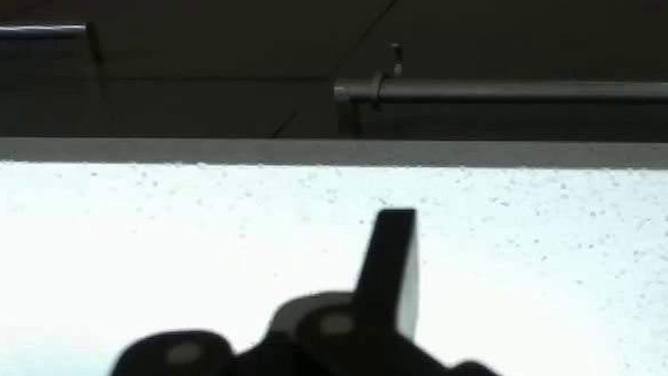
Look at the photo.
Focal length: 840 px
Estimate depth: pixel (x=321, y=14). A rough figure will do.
0.83 m from the camera.
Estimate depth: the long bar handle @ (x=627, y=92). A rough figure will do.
0.49 m from the camera.
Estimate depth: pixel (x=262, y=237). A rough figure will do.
0.52 m from the camera.
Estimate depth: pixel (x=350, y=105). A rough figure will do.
0.55 m from the camera.
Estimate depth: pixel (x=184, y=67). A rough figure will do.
0.71 m from the camera.
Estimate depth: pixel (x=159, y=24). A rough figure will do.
0.84 m from the camera.
